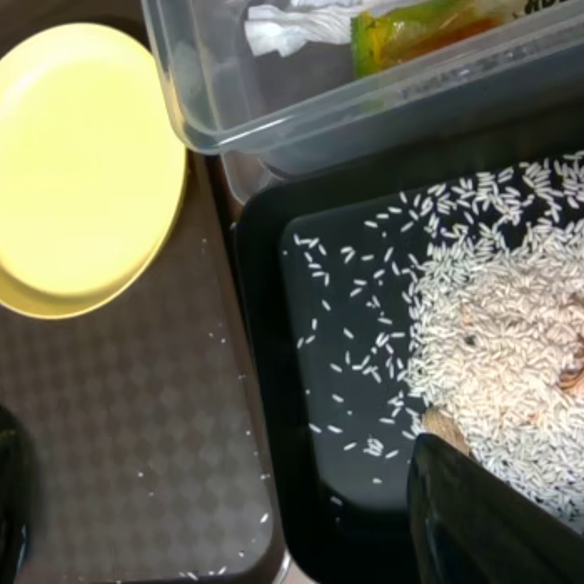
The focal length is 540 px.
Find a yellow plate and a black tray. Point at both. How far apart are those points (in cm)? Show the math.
Yellow plate: at (67, 159), depth ~ 35.6 cm
Black tray: at (347, 549), depth ~ 27.2 cm
Difference across the image ~ 27.1 cm
Depth difference = 35.6 - 27.2 = 8.4 cm
Total distance = sqrt(difference across the image**2 + depth difference**2) = sqrt(27.1**2 + 8.4**2) = 28.4 cm
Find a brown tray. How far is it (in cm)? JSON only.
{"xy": [122, 382], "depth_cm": 33.3}
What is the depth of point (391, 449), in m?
0.27
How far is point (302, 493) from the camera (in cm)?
27.4
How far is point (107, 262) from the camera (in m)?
0.34
